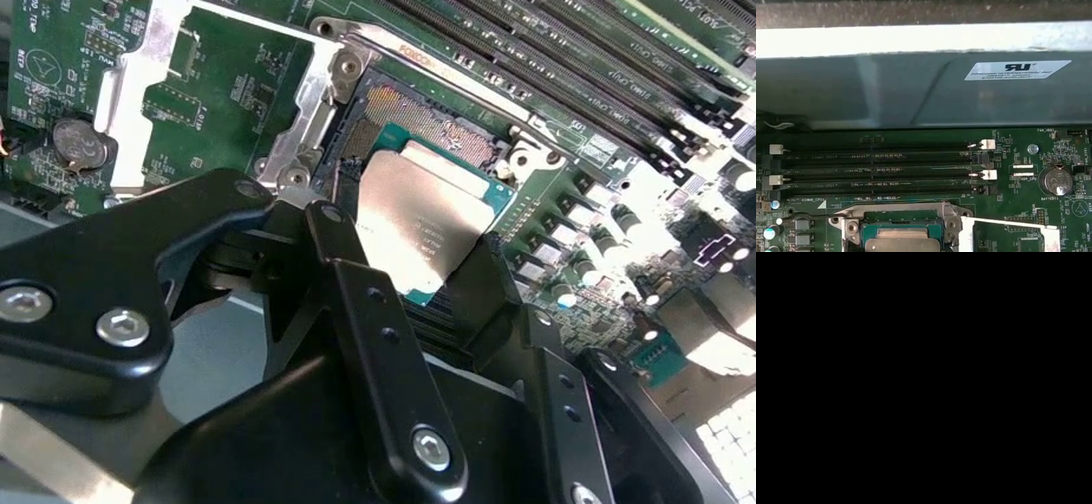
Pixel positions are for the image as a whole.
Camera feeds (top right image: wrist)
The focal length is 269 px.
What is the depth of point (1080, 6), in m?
0.05
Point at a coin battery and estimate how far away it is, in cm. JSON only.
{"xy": [1057, 181], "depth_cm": 18.9}
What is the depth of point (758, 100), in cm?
13.0
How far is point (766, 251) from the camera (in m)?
0.18
